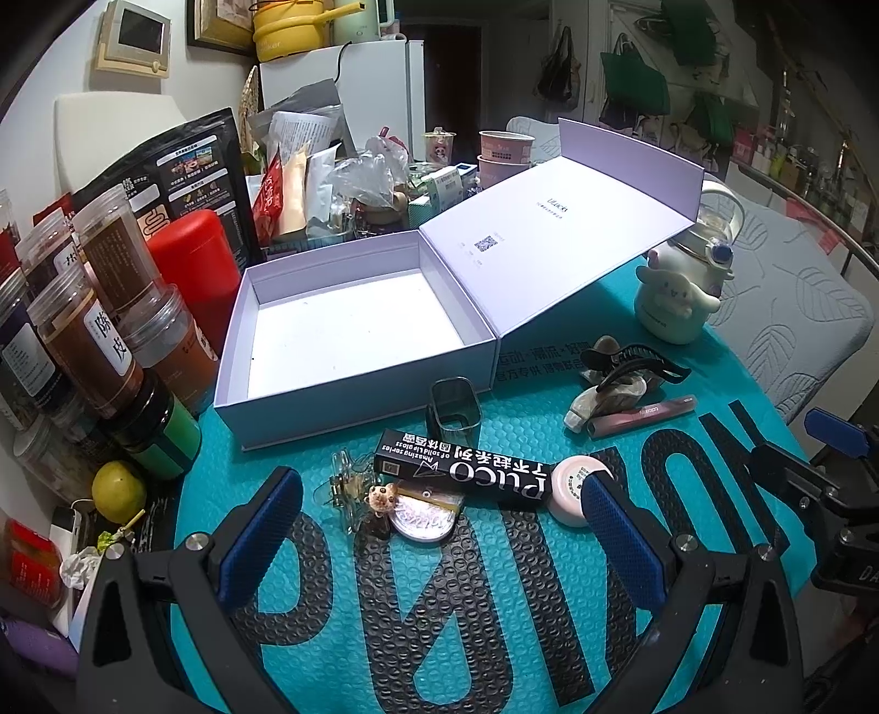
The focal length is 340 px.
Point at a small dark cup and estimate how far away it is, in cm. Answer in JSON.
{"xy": [454, 412], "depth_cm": 24.1}
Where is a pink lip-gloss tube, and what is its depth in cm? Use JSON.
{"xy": [643, 415], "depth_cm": 25.1}
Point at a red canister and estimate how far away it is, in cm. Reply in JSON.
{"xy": [187, 264], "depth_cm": 25.2}
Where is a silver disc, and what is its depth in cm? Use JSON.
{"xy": [425, 518], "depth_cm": 20.2}
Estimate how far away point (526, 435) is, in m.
0.259
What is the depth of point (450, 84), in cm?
263.1
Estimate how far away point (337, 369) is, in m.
0.307
